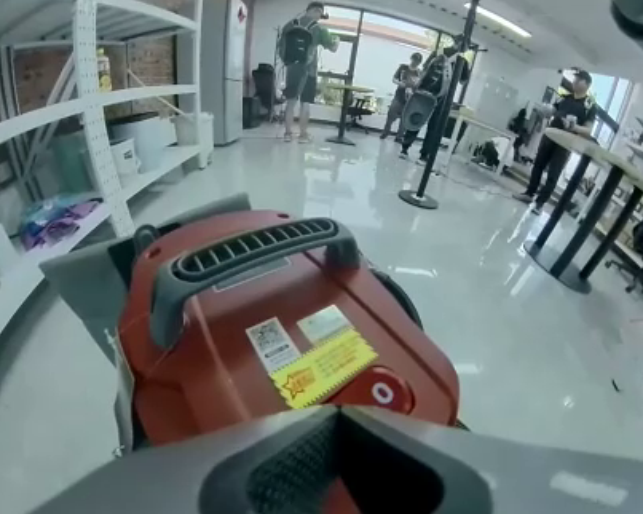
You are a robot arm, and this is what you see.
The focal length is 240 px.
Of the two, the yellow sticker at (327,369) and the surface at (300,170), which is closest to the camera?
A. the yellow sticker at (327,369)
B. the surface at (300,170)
A.
